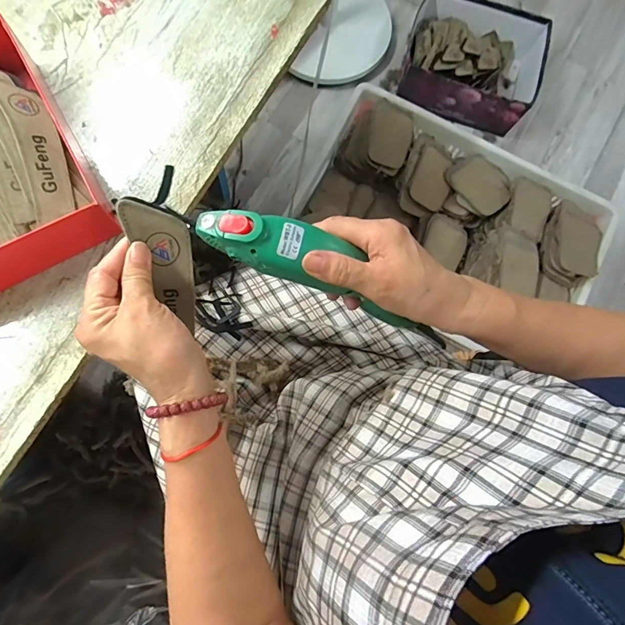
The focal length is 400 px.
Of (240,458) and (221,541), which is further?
(240,458)

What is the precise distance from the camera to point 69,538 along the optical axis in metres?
0.671

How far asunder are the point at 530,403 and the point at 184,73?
490mm

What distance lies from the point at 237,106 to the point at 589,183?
42.15 inches

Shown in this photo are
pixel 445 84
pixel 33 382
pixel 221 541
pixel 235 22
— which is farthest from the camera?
pixel 445 84

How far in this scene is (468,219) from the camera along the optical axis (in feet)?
2.905

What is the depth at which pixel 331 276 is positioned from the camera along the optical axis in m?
0.282

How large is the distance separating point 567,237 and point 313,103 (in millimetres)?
726

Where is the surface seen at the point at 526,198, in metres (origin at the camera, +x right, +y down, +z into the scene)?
(0.434, -0.230, 0.852)

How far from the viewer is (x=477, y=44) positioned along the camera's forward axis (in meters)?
1.032

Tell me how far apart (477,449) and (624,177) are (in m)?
1.197

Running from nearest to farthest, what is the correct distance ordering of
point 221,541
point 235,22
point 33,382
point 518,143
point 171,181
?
1. point 221,541
2. point 33,382
3. point 171,181
4. point 235,22
5. point 518,143

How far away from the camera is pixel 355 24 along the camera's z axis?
1.103m

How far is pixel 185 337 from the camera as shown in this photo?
26.9 cm

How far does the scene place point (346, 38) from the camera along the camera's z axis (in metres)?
1.106

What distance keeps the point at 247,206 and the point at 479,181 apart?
541 millimetres

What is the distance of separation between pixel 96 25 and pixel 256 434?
512 millimetres

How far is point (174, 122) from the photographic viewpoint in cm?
44.7

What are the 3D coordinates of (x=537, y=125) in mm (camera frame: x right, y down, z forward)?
(609, -509, 1146)

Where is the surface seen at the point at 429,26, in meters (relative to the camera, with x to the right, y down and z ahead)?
(0.304, -0.757, 1.105)

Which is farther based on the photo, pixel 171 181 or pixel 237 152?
pixel 237 152

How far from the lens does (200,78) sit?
0.465 meters

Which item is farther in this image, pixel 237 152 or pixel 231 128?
pixel 237 152
